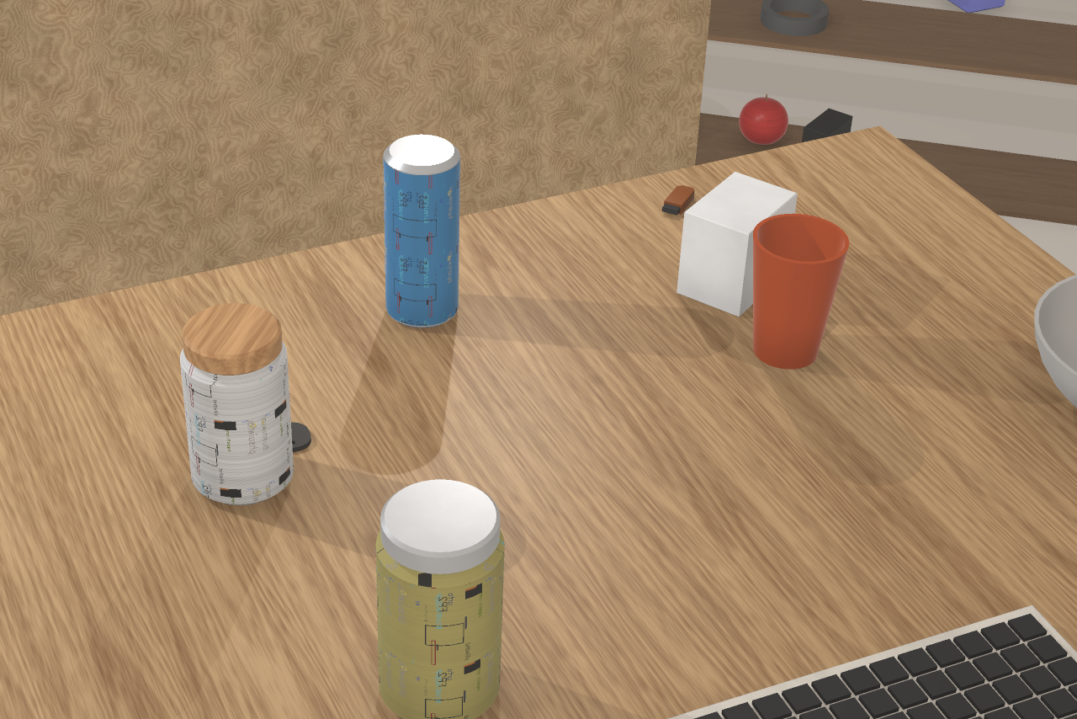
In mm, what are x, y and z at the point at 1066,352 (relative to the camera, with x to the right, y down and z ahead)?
(374, -5, 1276)

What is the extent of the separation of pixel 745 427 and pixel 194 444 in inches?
14.54

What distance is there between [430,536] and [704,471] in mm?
305

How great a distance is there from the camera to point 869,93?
3008 millimetres

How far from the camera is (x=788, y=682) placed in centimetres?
100.6

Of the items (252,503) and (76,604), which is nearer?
(76,604)

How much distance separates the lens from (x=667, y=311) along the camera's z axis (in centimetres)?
133.2

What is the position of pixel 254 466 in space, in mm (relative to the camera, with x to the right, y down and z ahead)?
(-176, 66, 1112)

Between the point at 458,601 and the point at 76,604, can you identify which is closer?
the point at 458,601

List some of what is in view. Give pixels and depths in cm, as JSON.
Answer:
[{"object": "jar", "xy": [439, 601], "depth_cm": 92.6}, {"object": "can", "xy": [421, 230], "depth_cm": 125.0}]

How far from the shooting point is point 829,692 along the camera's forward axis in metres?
1.00

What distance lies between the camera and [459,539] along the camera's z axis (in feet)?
3.02

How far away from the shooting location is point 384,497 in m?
1.15

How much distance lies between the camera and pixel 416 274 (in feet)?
4.17

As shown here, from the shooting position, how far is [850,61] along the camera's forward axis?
10.178 ft

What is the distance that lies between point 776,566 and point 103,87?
0.80 meters

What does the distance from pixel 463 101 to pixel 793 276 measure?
618mm

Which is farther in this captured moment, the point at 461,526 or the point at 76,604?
the point at 76,604
